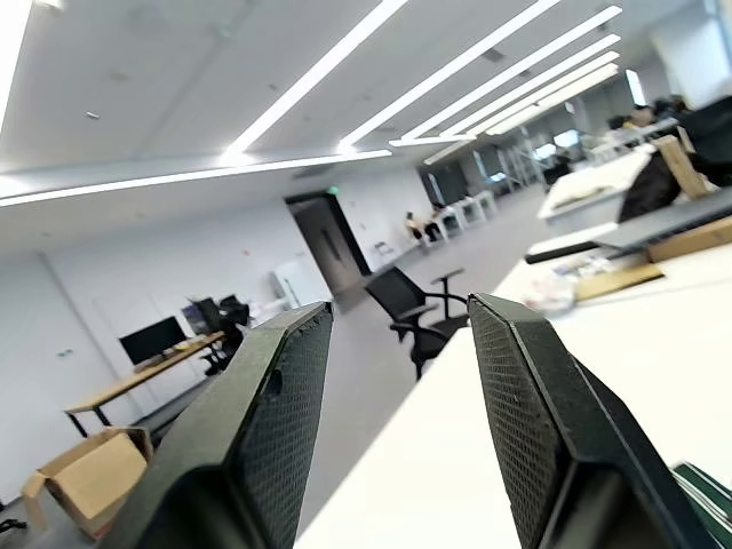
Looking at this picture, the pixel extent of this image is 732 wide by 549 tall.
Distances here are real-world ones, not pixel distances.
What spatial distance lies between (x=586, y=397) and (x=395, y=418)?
61.6 cm

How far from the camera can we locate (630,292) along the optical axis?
0.682 m

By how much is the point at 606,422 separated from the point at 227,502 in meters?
0.062

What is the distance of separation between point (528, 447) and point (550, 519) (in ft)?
0.038

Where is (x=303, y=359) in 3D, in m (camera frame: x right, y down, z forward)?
(-0.016, 0.014, 0.076)

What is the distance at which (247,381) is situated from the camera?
0.062 metres

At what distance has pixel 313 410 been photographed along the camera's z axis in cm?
8.2

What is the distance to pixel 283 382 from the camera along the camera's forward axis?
0.217 feet

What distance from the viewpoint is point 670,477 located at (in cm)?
5.0

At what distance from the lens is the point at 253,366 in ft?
0.212

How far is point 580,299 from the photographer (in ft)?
2.406

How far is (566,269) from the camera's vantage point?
35.17 inches

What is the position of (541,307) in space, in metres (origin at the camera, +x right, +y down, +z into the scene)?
(0.357, 0.029, 0.756)

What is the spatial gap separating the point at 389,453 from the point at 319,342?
0.518 m

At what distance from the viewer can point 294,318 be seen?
3.15 inches

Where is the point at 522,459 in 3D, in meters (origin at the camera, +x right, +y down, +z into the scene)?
(0.028, 0.032, 0.067)
